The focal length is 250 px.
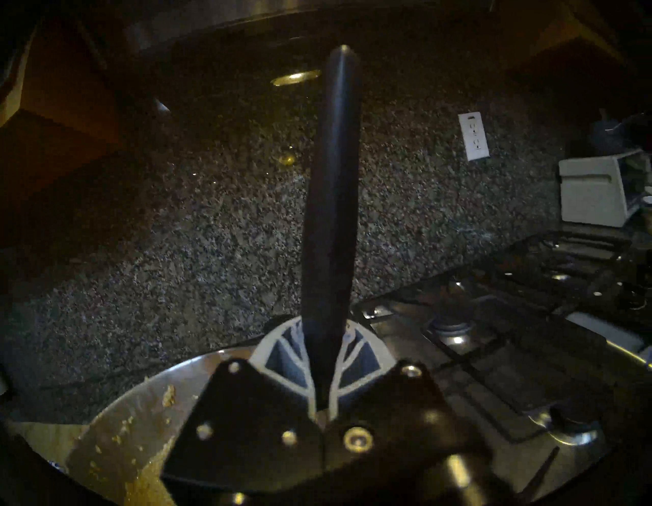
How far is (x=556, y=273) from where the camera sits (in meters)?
0.388

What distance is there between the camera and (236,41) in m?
0.415

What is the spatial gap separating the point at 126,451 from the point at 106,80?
0.605m

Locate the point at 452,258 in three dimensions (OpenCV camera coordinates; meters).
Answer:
(0.323, 0.020, 0.591)

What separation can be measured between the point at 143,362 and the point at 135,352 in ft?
0.092

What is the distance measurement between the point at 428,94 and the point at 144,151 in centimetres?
61.3

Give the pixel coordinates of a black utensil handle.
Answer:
(332, 183)

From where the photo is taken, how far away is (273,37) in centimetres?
43.0

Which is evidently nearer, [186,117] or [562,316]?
[562,316]

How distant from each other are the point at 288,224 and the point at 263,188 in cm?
8.6

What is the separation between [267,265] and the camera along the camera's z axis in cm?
51.5

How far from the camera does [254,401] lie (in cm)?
6.5

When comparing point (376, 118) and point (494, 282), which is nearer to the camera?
point (494, 282)

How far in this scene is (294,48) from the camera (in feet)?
1.476

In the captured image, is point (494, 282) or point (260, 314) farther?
point (260, 314)

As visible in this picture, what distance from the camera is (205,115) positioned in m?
0.446

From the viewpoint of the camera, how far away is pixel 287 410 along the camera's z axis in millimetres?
62

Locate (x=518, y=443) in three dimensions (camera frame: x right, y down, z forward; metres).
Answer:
(0.189, 0.185, 0.182)
